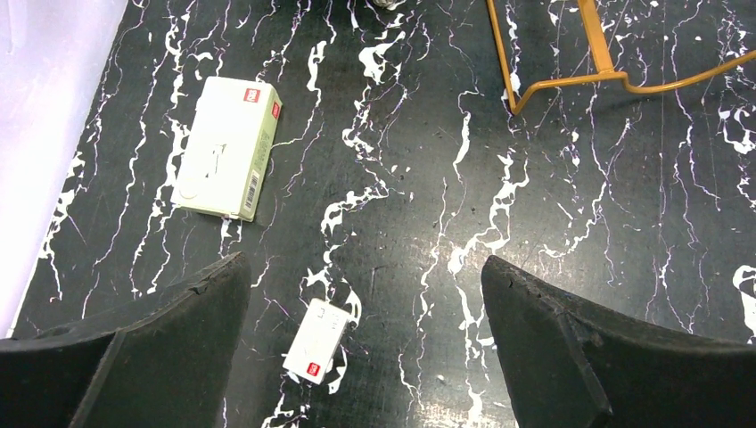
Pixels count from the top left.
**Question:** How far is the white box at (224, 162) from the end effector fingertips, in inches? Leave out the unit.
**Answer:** 7.7

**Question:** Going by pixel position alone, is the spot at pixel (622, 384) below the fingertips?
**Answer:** yes

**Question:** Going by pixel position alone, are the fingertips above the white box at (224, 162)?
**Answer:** no

